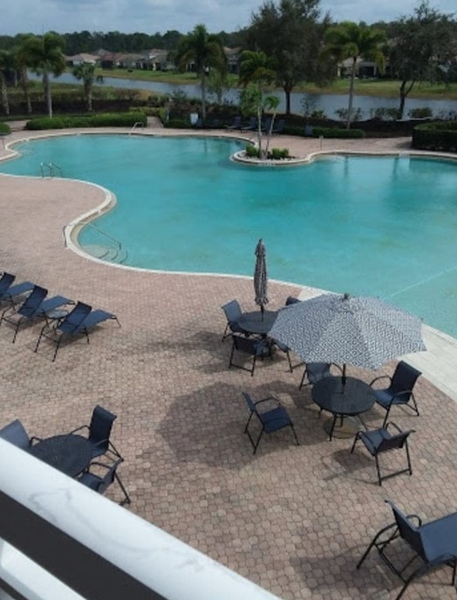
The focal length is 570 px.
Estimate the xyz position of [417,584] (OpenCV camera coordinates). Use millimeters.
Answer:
(2142, 3230, 6543)

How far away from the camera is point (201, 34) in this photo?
4469 cm

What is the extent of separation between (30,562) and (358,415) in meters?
8.66

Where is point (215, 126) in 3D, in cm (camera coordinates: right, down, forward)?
(-98, -1347, 4435)

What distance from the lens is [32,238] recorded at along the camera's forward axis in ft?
64.8

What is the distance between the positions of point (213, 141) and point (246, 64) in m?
5.60

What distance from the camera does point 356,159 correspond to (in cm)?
3421

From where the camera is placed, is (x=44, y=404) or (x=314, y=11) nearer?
(x=44, y=404)

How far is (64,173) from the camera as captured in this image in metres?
33.1

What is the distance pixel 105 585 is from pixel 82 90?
62518mm

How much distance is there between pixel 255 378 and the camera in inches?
424

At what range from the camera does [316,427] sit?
9.36 meters

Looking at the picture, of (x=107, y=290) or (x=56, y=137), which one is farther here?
(x=56, y=137)

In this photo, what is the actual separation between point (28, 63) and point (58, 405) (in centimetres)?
4537

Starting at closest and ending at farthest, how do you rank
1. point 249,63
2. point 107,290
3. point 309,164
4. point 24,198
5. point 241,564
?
1. point 241,564
2. point 107,290
3. point 24,198
4. point 309,164
5. point 249,63

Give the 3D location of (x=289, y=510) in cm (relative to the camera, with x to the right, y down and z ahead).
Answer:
(80, 278, 760)

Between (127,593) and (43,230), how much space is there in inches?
822

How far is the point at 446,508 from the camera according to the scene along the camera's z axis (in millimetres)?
7582

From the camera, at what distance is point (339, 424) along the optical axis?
943 cm

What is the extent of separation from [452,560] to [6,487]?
6376 mm

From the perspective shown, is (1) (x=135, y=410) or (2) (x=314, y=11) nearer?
(1) (x=135, y=410)

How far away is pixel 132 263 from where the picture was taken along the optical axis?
18925 mm

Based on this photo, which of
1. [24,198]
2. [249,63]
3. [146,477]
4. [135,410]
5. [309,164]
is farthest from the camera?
[249,63]
